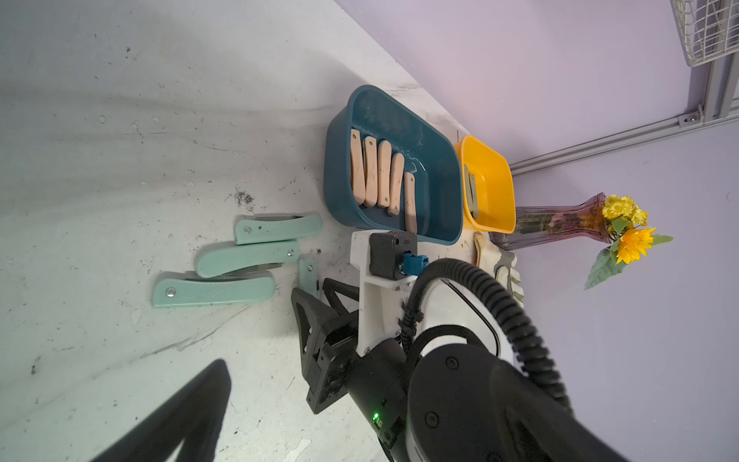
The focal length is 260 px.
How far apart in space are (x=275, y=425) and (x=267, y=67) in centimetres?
35.3

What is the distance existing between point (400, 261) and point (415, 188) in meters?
0.283

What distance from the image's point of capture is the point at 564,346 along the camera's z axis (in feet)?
2.139

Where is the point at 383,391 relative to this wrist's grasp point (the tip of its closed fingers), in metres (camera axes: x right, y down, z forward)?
(0.014, 0.058, 0.088)

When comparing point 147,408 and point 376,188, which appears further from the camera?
point 376,188

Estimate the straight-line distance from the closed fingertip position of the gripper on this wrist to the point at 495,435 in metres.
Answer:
0.062

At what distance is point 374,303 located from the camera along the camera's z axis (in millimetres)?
197

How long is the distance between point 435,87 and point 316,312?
494 mm

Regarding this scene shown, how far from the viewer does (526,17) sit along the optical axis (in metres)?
0.401

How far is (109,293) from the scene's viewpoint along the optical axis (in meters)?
0.188

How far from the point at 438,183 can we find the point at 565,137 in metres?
0.460

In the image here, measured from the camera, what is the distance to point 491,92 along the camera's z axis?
0.542m

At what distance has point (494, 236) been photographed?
63.8 centimetres

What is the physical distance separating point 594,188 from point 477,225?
0.448 metres

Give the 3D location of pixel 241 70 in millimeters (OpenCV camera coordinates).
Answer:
(-129, -155, 274)

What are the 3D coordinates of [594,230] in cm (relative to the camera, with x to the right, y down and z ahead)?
(45.2, 0.6, 50.7)

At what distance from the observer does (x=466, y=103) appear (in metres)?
0.573

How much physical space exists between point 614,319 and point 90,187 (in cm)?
90.4

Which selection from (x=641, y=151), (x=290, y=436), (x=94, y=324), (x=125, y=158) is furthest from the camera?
(x=641, y=151)

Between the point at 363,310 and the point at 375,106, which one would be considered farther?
the point at 375,106

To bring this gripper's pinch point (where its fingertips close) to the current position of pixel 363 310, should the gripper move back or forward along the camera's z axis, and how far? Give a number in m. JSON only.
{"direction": "forward", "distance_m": 0.100}

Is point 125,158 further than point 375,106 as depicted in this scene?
No

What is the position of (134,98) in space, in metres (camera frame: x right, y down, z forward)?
(-0.187, -0.099, 0.211)

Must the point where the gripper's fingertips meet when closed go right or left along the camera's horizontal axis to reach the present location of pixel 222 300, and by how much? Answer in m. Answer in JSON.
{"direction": "left", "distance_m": 0.126}

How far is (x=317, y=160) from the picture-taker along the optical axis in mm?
325

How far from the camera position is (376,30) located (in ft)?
1.421

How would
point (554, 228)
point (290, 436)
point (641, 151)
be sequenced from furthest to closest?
1. point (641, 151)
2. point (554, 228)
3. point (290, 436)
